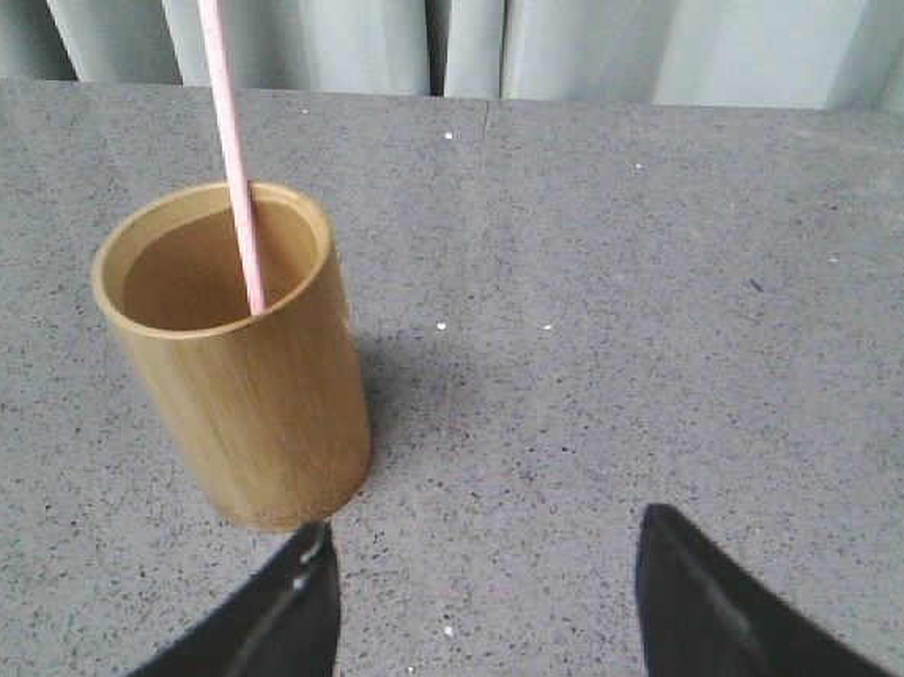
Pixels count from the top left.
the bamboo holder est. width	0.075 m
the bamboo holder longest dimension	0.145 m
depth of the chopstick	0.282 m
